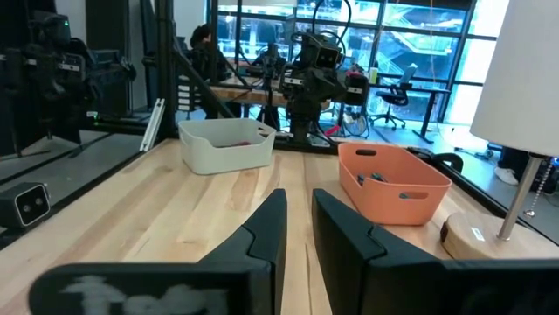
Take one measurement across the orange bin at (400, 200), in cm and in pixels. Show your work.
Real size: about 18.8 cm
Opposite edges: (341, 181), (447, 189)
Size in pixels = sqrt((447 - 341)^2 + (189 - 181)^2) = 106 px
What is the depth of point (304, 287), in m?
0.321
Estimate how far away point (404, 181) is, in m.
0.587
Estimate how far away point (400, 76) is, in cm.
422.3
